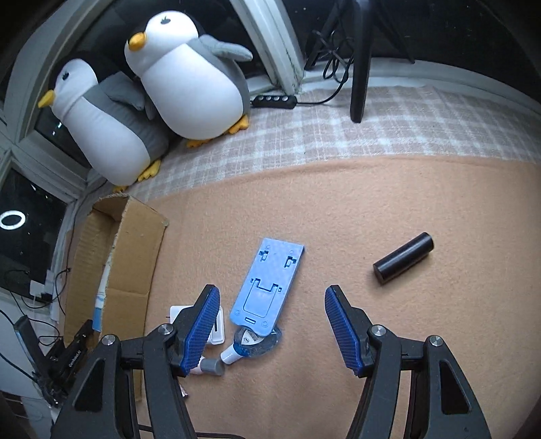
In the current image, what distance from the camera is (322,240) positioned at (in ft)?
0.562

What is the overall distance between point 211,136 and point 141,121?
4.95 inches

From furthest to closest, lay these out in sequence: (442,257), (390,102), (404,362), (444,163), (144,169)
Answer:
(144,169) → (390,102) → (444,163) → (442,257) → (404,362)

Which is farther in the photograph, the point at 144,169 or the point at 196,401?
the point at 144,169

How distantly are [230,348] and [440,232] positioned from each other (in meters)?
0.202

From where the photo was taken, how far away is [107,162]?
9.83 inches

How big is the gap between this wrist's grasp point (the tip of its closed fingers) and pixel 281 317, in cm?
4.4

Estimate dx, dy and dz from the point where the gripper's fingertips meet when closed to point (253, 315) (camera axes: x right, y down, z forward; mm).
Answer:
(-15, 24, 18)

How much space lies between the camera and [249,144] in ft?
0.811

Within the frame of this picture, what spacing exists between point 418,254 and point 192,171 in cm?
27.9

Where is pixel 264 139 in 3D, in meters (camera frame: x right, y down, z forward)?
(-0.009, -0.118, 0.241)

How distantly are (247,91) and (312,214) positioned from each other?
0.197m

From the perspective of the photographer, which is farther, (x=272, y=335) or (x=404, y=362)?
(x=272, y=335)

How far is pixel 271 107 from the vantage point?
263mm

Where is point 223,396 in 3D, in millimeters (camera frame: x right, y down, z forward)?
(-45, 150, 147)

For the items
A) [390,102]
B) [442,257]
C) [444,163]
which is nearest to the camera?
[442,257]

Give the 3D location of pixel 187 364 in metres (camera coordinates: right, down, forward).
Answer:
(-0.030, 0.046, 0.059)

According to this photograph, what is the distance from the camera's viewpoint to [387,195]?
164 millimetres

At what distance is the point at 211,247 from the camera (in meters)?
0.207

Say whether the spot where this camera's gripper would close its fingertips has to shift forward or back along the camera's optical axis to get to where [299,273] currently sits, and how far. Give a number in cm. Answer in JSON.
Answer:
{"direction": "forward", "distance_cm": 3.9}

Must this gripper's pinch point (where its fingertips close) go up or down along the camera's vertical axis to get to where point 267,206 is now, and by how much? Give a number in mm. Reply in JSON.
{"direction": "up", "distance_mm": 64}

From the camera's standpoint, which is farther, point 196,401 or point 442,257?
point 196,401

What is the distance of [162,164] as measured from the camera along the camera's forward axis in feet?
1.012

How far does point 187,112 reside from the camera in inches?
8.36

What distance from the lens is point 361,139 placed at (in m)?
0.195

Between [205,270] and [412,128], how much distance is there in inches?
10.99

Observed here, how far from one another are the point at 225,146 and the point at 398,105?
0.241 m
